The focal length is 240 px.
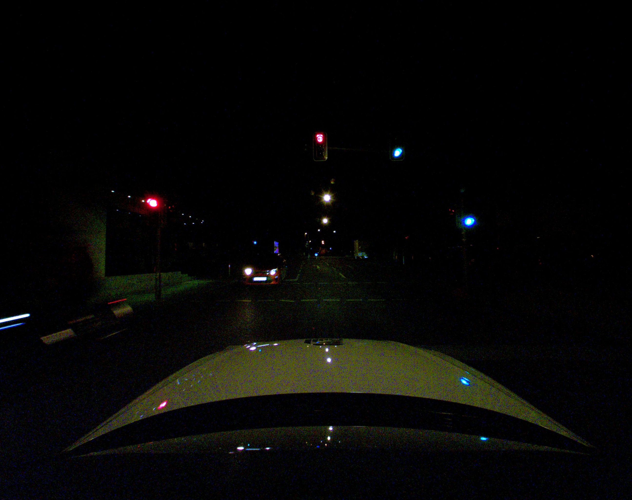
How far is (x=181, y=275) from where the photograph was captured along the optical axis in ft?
37.9

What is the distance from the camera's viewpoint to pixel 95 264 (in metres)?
3.62

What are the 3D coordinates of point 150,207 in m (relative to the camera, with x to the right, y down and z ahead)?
(-6.24, -1.48, 8.67)

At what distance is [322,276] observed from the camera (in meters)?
14.7

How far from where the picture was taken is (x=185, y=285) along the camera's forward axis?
34.0ft

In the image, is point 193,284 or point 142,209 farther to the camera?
point 193,284

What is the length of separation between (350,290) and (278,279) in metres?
3.36

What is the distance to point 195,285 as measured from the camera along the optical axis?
409 inches

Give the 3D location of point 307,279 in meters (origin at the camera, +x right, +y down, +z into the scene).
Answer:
(-0.72, 1.67, 13.13)

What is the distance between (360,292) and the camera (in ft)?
28.7

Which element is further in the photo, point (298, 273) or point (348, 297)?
point (298, 273)

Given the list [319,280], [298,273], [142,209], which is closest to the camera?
[142,209]

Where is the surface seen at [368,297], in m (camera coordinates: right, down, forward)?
(1.54, 1.56, 7.57)

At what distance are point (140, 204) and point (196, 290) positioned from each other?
11.7 feet

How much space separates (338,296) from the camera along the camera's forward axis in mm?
8024

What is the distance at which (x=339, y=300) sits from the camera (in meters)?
7.23

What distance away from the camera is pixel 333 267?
72.5 ft

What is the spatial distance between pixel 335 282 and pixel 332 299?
13.4ft

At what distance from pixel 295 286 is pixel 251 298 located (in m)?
2.82

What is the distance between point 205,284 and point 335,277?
6.76m

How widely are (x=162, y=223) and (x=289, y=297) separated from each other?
4.85 metres

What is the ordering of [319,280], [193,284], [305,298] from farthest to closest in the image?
1. [319,280]
2. [193,284]
3. [305,298]

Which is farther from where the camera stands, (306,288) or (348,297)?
(306,288)
